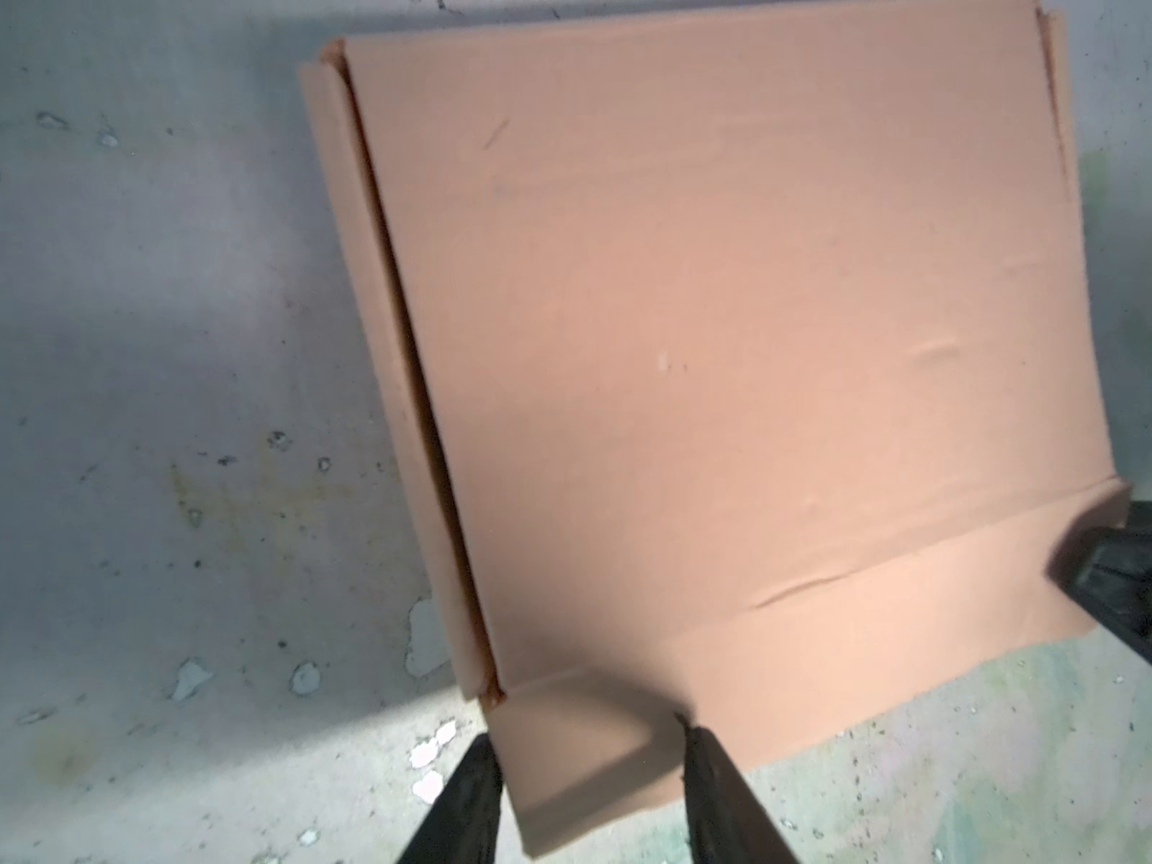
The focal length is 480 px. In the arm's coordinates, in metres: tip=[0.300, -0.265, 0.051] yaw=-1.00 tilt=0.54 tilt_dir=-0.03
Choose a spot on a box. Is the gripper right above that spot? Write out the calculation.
Box: pixel (741, 336)
Where the gripper would land: (595, 737)
Gap right in the picture: about 0.026 m
Gap up in the picture: about 0.072 m
Picture right, in the arm's axes = (cos(yaw), sin(yaw)) = (cos(-1.00), sin(-1.00)) = (0.540, -0.841)
Picture up, in the arm's axes = (-sin(yaw), cos(yaw)) = (0.841, 0.540)
Move = gap right * picture right + gap up * picture up = 0.026 * (0.540, -0.841) + 0.072 * (0.841, 0.540) = (0.075, 0.017) m
Target = tip + move = (0.300, -0.265) + (0.075, 0.017) = (0.375, -0.248) m
Length of the move = sqrt(0.075^2 + 0.017^2) = 0.077 m
Lined up (within 0.02 m)? 0.077 >= 0.02, so no
